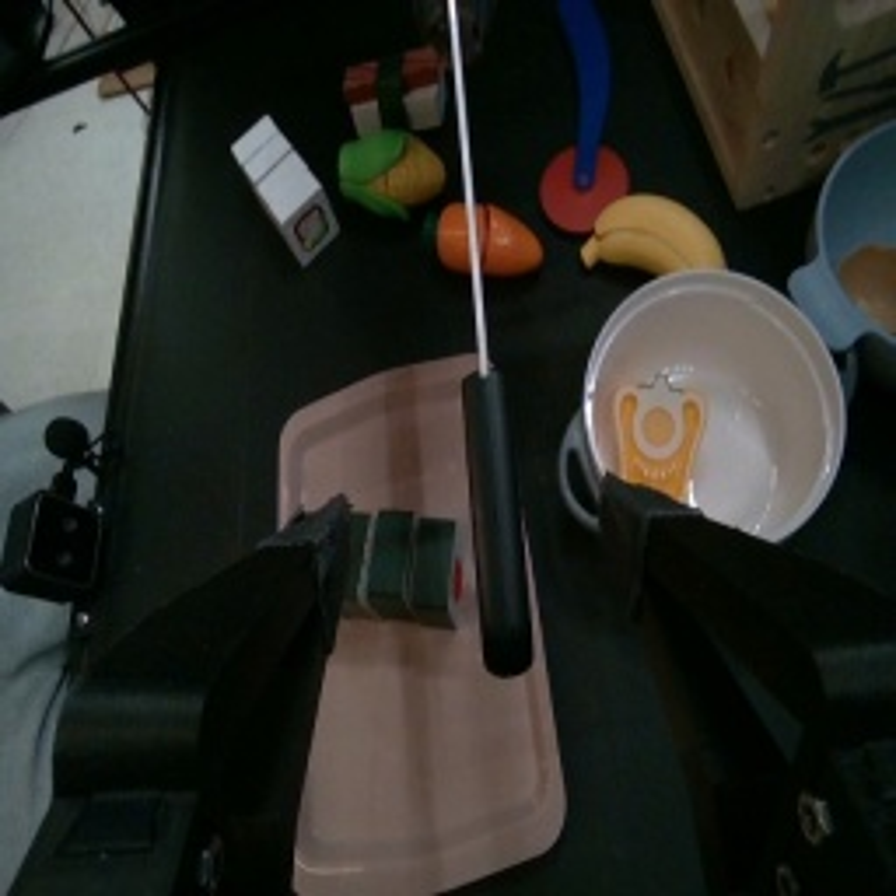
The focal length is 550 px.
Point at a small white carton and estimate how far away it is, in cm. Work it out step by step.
Location: (281, 187)
Endpoints: (265, 203), (312, 174)
Size in pixels = √((312 - 265)² + (203 - 174)²) = 55 px
Physical size ≈ 4.2 cm
Distance = focal length × physical size / size in pixels = 550 × 4.2 / 55 = 42.0 cm
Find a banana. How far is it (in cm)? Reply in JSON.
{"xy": [656, 239], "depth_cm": 34.1}
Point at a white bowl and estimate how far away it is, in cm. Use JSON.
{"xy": [719, 407], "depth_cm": 30.4}
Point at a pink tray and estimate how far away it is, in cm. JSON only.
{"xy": [351, 754], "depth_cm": 31.0}
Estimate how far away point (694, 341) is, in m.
0.302
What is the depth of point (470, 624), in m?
0.319
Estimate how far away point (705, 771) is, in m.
0.102
